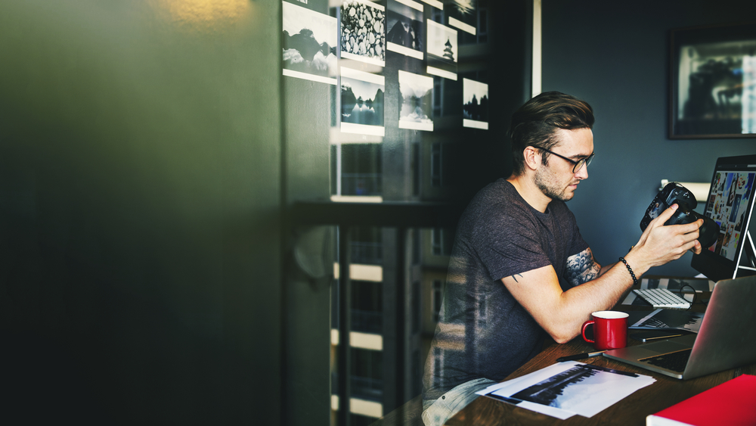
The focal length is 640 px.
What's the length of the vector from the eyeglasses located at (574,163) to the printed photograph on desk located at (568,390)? Best guess: 675 mm.
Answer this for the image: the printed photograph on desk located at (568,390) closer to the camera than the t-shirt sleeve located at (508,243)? Yes.
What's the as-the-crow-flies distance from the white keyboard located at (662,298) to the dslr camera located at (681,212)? approx 308 mm
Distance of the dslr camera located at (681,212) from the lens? It's 1408 mm away.
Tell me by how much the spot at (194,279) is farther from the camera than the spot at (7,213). Approximately 214 mm.
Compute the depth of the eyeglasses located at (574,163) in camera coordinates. 1542 mm from the camera.
